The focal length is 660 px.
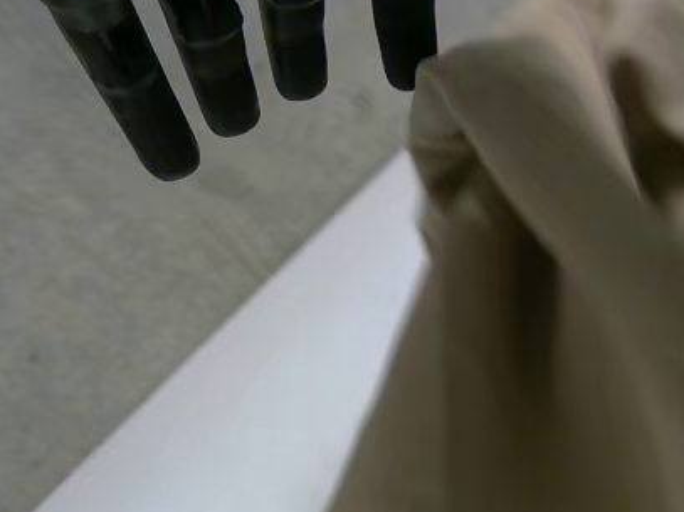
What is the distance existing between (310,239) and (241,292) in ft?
0.310

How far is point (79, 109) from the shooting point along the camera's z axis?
62.7cm

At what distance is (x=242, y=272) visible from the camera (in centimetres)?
70.0

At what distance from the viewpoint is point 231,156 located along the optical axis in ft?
2.263

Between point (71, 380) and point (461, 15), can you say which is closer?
point (71, 380)

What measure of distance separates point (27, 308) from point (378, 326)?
341mm

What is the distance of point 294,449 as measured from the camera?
0.401m

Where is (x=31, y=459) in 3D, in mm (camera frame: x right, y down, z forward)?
(-280, 185, 618)

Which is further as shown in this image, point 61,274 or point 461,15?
point 461,15

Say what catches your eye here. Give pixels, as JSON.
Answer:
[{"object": "tan garment", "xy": [582, 449]}]

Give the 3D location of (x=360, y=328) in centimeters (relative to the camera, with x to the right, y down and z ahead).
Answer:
(1.4, 5.2, 47.4)

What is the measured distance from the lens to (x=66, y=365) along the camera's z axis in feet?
2.063

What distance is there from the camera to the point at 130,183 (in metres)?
0.647

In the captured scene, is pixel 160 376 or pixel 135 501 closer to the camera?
pixel 135 501

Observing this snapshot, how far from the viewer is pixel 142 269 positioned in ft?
2.151

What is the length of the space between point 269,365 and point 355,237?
16.7 centimetres

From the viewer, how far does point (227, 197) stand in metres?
0.689

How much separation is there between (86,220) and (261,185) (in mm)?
170
